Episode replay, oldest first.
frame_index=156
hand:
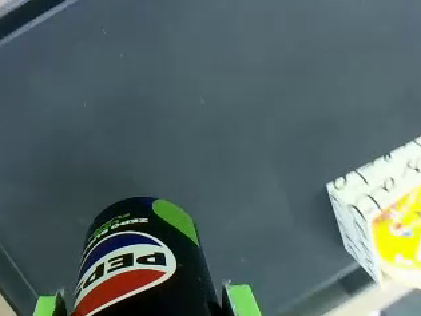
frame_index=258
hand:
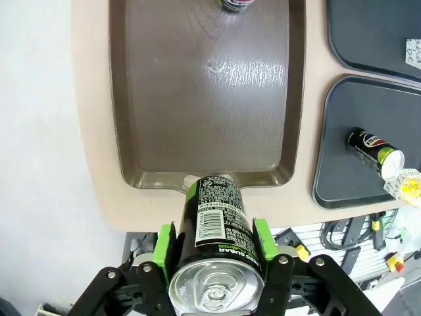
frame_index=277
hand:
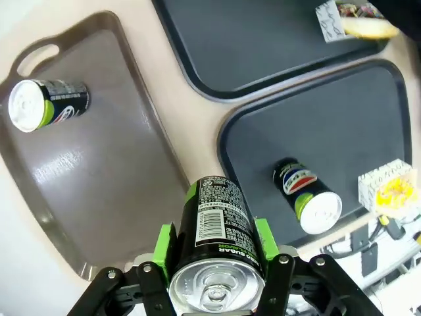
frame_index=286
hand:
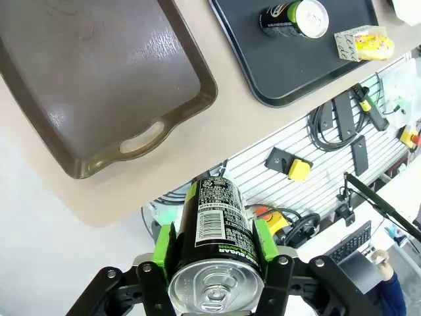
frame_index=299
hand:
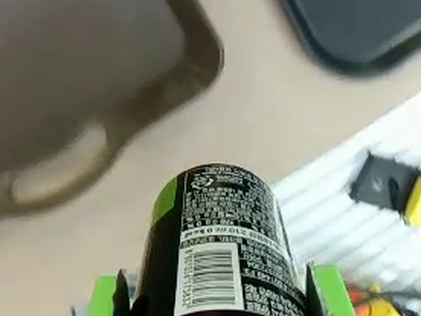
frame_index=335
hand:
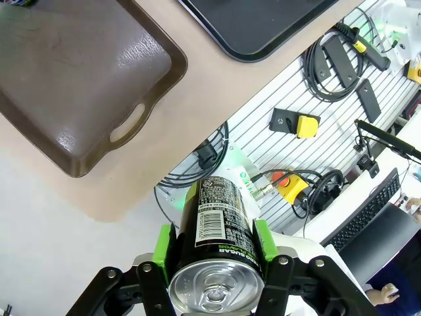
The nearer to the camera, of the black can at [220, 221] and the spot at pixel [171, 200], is the black can at [220, 221].
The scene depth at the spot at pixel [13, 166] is 14 inches.
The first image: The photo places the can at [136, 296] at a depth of 5 inches.
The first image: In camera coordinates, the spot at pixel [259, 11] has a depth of 10 inches.
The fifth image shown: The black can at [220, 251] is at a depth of 6 inches.
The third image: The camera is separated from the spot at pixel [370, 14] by 8 inches.
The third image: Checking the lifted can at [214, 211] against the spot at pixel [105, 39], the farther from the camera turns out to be the spot at pixel [105, 39].
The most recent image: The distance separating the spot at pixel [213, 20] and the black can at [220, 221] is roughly 13 inches.
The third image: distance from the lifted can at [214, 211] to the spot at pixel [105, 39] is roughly 11 inches
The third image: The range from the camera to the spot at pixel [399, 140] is 13 inches.
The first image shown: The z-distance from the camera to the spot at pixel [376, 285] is 13 inches.
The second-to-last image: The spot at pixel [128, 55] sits 15 inches from the camera.
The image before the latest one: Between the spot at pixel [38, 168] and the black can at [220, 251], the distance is 11 inches.
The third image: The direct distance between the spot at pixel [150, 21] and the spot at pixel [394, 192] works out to 17 inches.
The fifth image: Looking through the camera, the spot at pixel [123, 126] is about 15 inches away.
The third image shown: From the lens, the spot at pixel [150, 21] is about 11 inches away.
